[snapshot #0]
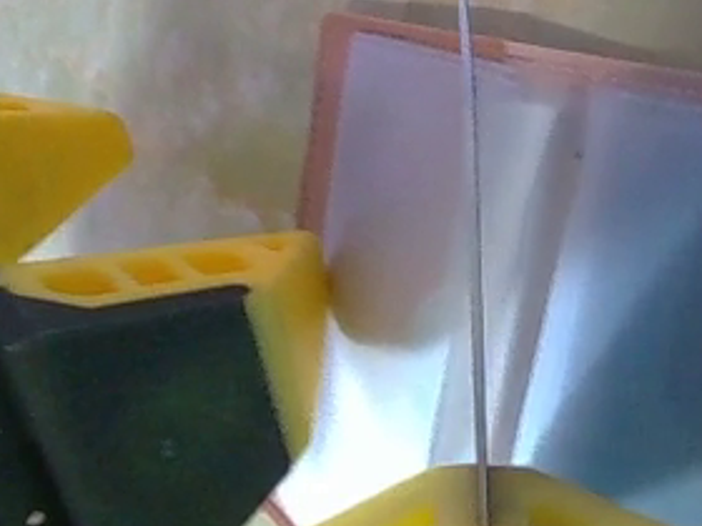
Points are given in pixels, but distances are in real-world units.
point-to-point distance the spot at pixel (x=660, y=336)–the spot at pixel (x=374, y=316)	6.8 centimetres.
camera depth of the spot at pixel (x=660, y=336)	13.2 centimetres.
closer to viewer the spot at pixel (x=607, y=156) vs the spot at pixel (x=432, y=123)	The spot at pixel (x=607, y=156).
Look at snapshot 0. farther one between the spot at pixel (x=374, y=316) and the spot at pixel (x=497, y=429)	The spot at pixel (x=374, y=316).
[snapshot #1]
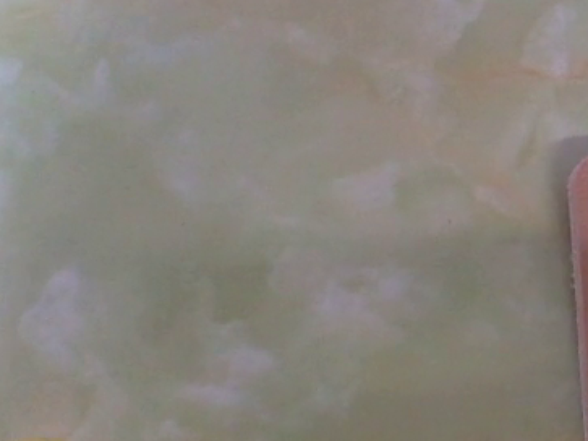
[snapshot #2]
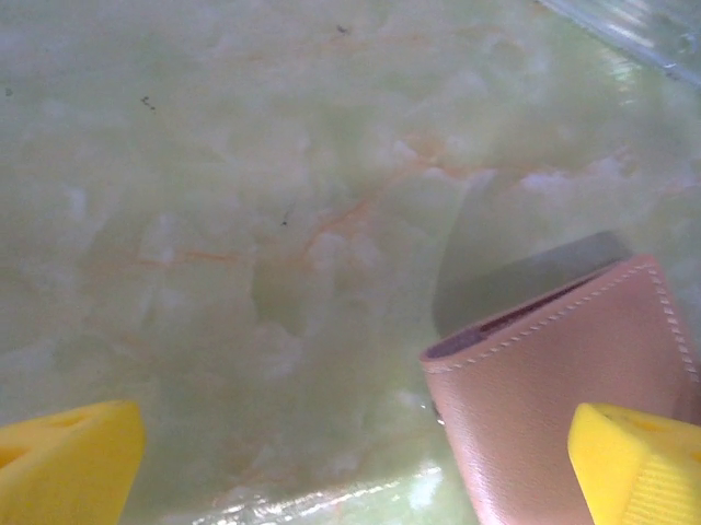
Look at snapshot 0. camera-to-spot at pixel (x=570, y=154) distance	14.6 centimetres.
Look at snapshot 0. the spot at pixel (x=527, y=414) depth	15.2 centimetres.
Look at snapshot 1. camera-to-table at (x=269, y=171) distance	10.6 centimetres.
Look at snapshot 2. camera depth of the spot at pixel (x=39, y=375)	9.6 centimetres.
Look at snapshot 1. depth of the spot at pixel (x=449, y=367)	9.8 centimetres.
